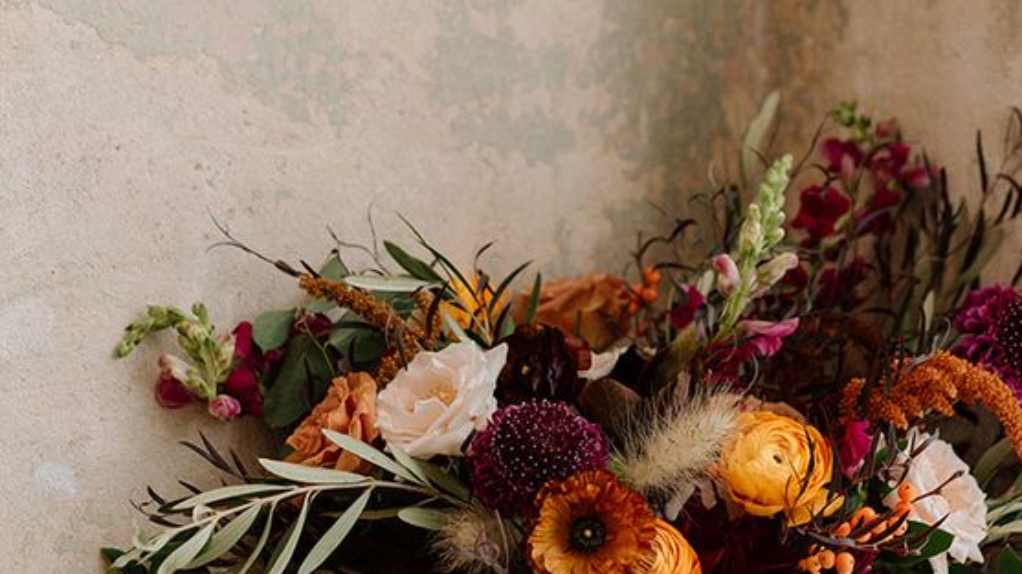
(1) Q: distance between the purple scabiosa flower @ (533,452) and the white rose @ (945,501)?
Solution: The vector from the purple scabiosa flower @ (533,452) to the white rose @ (945,501) has a length of 18.6 centimetres.
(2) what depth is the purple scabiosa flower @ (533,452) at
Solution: Relative to the camera, the purple scabiosa flower @ (533,452) sits at a depth of 88.5 centimetres.
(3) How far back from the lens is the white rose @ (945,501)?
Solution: The white rose @ (945,501) sits 93.6 centimetres from the camera.
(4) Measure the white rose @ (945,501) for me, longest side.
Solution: At its longest, the white rose @ (945,501) measures roughly 5.7 centimetres.
